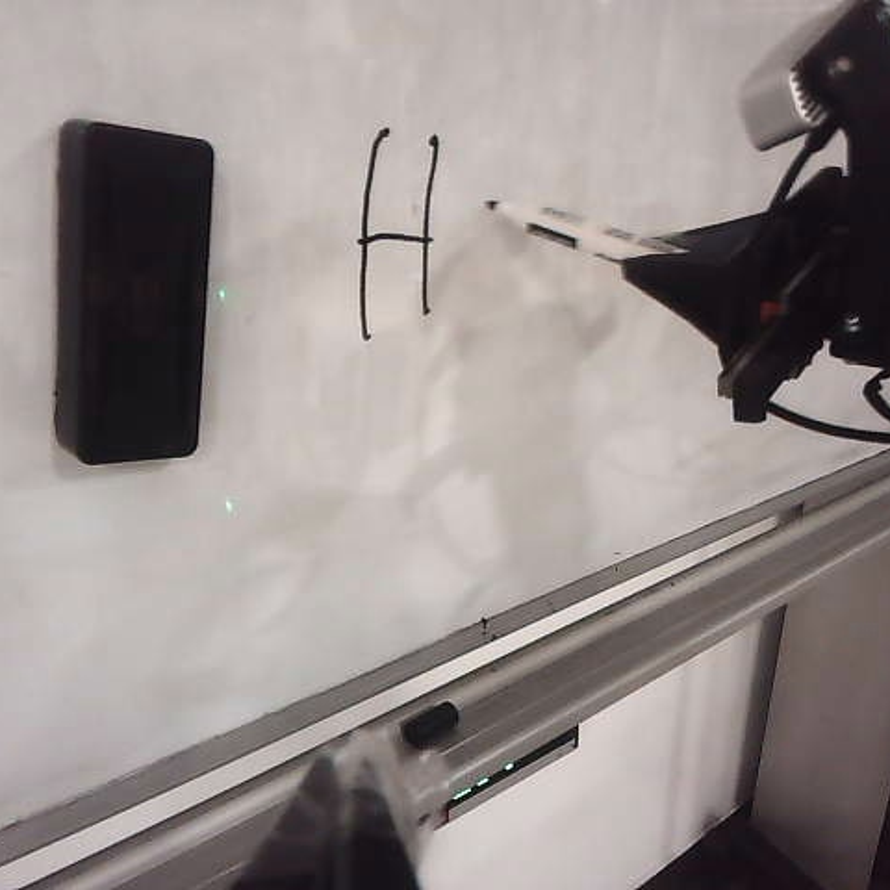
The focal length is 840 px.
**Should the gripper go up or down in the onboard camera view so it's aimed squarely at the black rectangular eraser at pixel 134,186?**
up

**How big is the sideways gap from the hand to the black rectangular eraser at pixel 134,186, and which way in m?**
left by 0.096 m

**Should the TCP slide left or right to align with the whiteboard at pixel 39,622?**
left

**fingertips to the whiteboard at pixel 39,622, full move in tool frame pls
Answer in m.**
left by 0.153 m / down by 0.158 m / forward by 0.211 m

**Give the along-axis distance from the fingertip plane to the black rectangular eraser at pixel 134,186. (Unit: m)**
0.247 m

